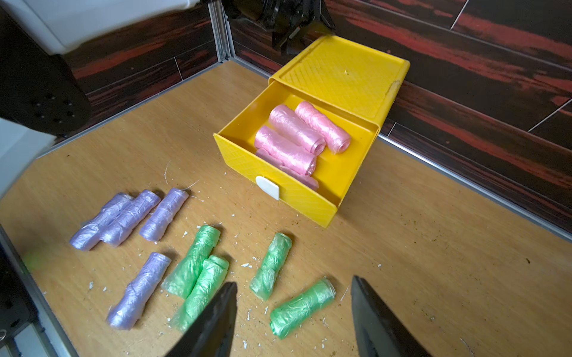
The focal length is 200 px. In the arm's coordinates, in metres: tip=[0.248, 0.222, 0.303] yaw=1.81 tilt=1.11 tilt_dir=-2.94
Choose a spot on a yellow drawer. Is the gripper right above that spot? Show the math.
Yellow drawer: at (297, 198)
Spot straight below the gripper: (278, 323)
Offset right in the image ≈ 0.017 m
Offset up in the image ≈ 0.122 m
Image right, in the arm's axes = (cos(yaw), sin(yaw)) = (cos(1.81), sin(1.81)) = (-0.237, 0.972)
Image up, in the arm's axes = (-sin(yaw), cos(yaw)) = (-0.972, -0.237)
Move = offset right × image right + offset up × image up = 0.017 × (-0.237, 0.972) + 0.122 × (-0.972, -0.237) = (-0.123, -0.012) m
New position = tip + move = (0.248, 0.222) + (-0.123, -0.012) = (0.125, 0.210) m
Distance to move = √((-0.123)² + (-0.012)²) = 0.124 m
Lined up (within 0.02 m)? 0.124 ≥ 0.02, so no
